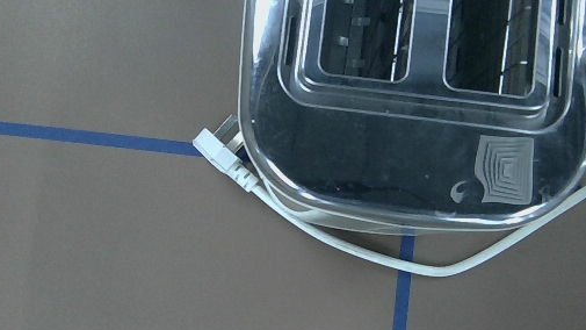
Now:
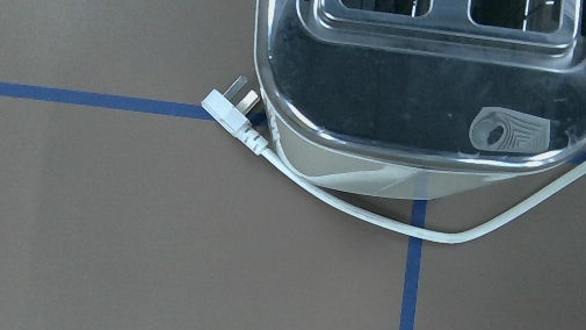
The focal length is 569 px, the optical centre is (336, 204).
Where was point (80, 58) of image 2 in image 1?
[74, 97]
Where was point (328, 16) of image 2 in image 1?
[309, 81]
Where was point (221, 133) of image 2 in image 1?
[212, 170]
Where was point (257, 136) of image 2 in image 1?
[247, 174]
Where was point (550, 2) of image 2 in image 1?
[524, 62]
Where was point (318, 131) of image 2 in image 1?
[300, 191]
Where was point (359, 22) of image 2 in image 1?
[338, 87]
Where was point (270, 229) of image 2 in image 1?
[262, 264]
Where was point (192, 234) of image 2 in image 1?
[184, 269]
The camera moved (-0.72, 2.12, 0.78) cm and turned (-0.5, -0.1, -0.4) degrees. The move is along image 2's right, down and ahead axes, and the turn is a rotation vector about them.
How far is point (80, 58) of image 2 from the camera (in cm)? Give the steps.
In image 1: (74, 97)
Lens distortion: small
Without the rotation = (74, 97) rotated by (0.5, 0.1, 0.4) degrees = (76, 90)
Shift in y = 90 − 58 = 32 px
Pixels from centre = 90 − 204 = -114 px
Depth = (focal length × move down − pixels from centre × move ahead) ÷ shift = (569 × 2.12 − (-114) × 0.78) ÷ 32 = (1206.28 − (-88.92)) ÷ 32 = 1295.2 ÷ 32 = 40.5 cm
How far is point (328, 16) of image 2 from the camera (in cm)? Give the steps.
In image 1: (309, 81)
Lens distortion: small
Without the rotation = (309, 81) rotated by (0.5, 0.1, 0.4) degrees = (311, 76)
Shift in y = 76 − 16 = 60 px
Pixels from centre = 76 − 204 = -128 px
Depth = (focal length × move down − pixels from centre × move ahead) ÷ shift = (569 × 2.12 − (-128) × 0.78) ÷ 60 = (1206.28 − (-99.84)) ÷ 60 = 1306.12 ÷ 60 = 21.8 cm
